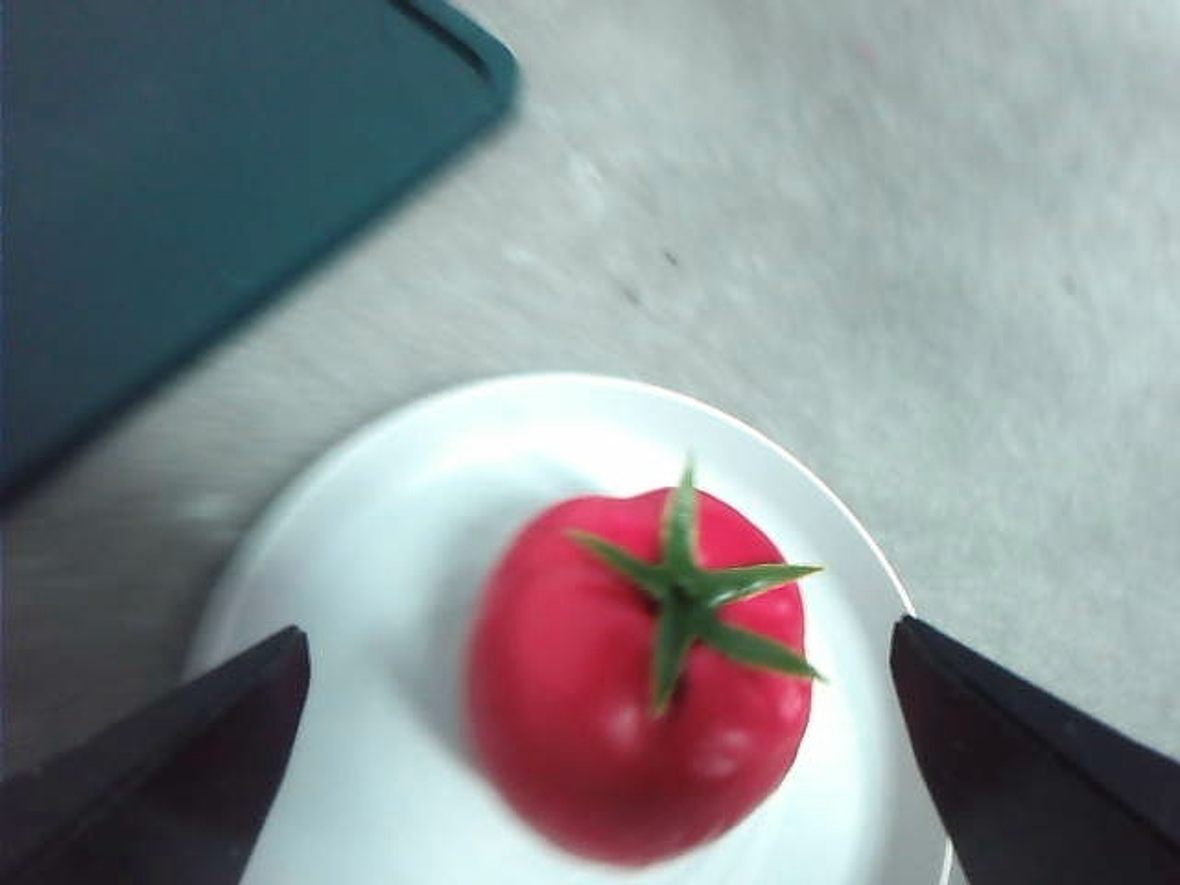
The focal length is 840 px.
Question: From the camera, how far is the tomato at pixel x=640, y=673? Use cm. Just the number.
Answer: 16.4

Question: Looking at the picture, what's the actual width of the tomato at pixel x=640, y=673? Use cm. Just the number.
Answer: 7.5

